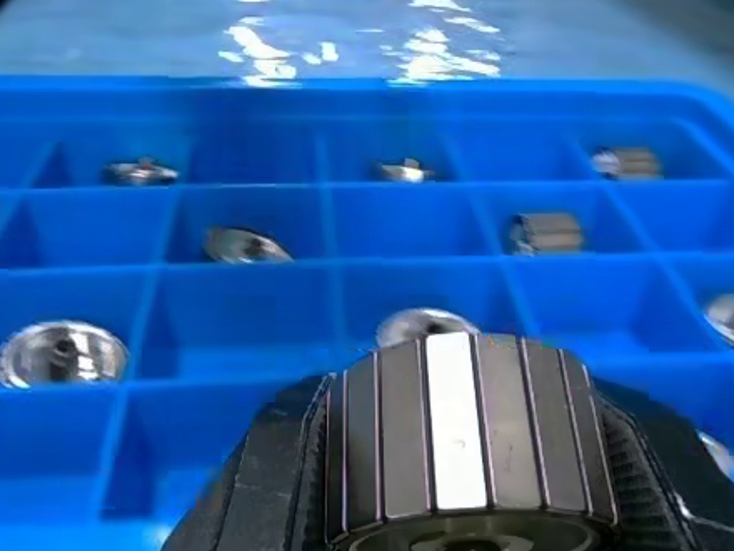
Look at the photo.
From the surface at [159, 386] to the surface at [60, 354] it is 46 millimetres.
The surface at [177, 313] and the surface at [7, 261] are 61 millimetres apart.
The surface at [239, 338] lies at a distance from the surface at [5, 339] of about 72 millimetres.
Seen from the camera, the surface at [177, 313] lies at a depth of 205 millimetres.
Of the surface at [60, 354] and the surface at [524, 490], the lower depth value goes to the surface at [524, 490].
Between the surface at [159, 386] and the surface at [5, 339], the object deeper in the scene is the surface at [5, 339].
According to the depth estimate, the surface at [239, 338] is 211 millimetres from the camera.
